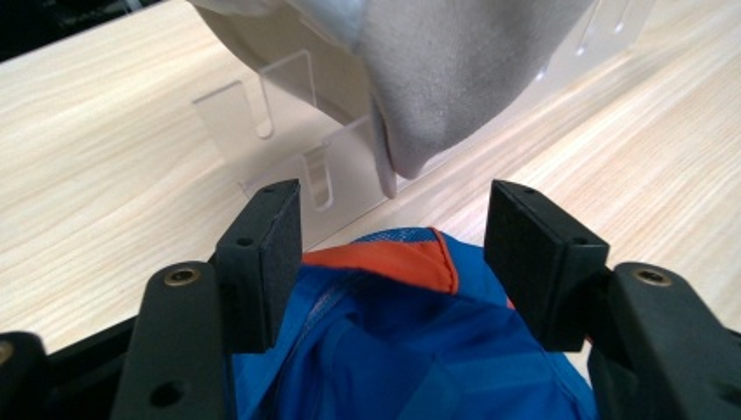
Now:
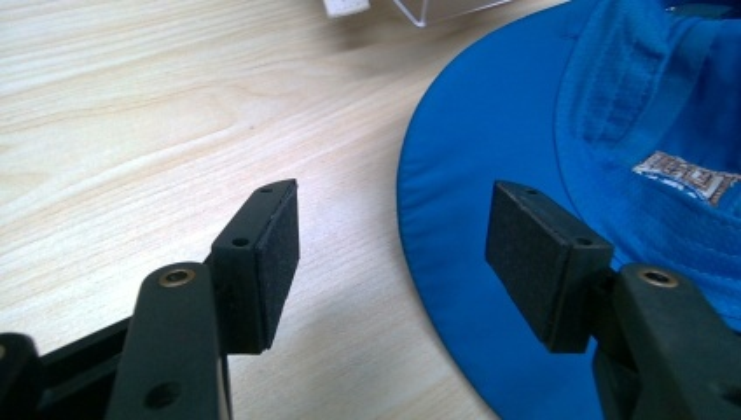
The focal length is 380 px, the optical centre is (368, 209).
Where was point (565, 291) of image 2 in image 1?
on the gripper
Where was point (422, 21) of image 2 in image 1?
hidden
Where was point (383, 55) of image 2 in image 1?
hidden
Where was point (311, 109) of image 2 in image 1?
hidden
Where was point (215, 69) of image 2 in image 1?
hidden
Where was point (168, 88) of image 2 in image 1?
hidden
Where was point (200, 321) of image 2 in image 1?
on the gripper
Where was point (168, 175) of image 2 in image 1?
out of view
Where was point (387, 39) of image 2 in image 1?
hidden
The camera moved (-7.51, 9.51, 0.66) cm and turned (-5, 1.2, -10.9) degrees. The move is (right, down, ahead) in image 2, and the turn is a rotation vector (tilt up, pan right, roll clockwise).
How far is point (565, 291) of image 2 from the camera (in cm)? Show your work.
Same point in image 1: it moves with the camera, so can't triangulate
Depth by eye ≈ 7.2 cm
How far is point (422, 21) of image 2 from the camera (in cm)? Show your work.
Same point in image 1: hidden, so can't triangulate
Depth by eye ≈ 19.3 cm
